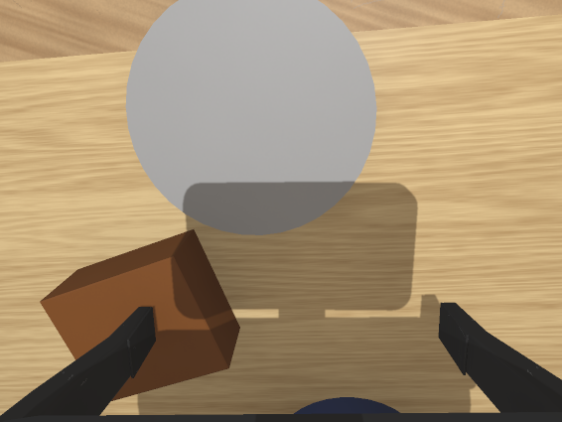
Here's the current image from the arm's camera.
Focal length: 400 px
- lateral correction for pixel x=22, y=281: Left: 4 in.
- left or right from the gripper to the block: Left.
- the block depth value: 5 in.
- lateral correction for the coaster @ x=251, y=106: Left.
